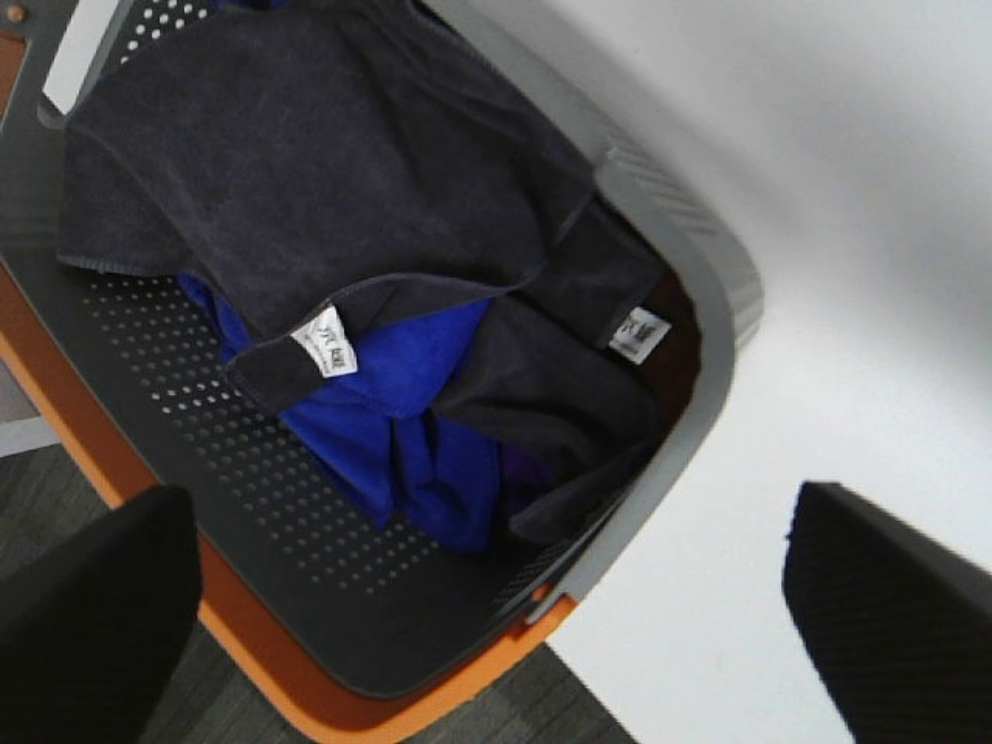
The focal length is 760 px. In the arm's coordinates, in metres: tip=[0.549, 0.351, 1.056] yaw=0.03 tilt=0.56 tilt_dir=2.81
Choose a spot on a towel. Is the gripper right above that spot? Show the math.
Towel: pixel (312, 155)
Spot straight below the gripper: (700, 386)
Error right in the picture ~ -0.219 m
Error up in the picture ~ 0.075 m
Picture right, in the arm's axes = (cos(yaw), sin(yaw)) = (cos(0.03), sin(0.03)) = (1.000, 0.030)
Picture up, in the arm's axes = (-sin(yaw), cos(yaw)) = (-0.030, 1.000)
Move = error right * picture right + error up * picture up = -0.219 * (1.000, 0.030) + 0.075 * (-0.030, 1.000) = (-0.221, 0.068) m
Goal = tip + move = (0.549, 0.351) + (-0.221, 0.068) = (0.328, 0.419) m
Length of the move = sqrt((-0.221)**2 + 0.068**2) = 0.231 m
Lined up (within 0.02 m)? 0.231 >= 0.02, so no
